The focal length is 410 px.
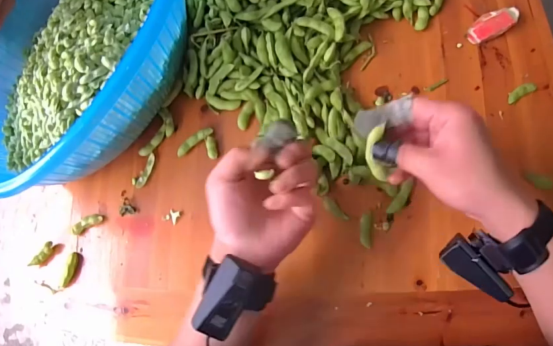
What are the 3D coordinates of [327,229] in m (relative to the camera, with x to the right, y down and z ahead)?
(0.053, 0.059, 0.420)

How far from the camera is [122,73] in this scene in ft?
1.211

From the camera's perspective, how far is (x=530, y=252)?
26.0 cm

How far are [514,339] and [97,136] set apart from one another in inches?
19.57

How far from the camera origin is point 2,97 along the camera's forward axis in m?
0.565

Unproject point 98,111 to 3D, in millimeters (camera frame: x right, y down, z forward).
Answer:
(-175, -63, 368)

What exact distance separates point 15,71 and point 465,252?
0.725m

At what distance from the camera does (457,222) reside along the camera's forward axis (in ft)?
1.255

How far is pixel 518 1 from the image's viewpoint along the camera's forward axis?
0.445 m

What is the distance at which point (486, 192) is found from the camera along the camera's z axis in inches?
10.69

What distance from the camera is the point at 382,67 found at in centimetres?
46.3

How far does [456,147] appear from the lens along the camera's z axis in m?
0.280

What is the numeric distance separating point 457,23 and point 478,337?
1.228 ft

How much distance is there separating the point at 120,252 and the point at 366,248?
12.03 inches

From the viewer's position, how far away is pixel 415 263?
1.267ft

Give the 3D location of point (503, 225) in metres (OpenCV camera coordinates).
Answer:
(0.171, 0.037, 0.271)
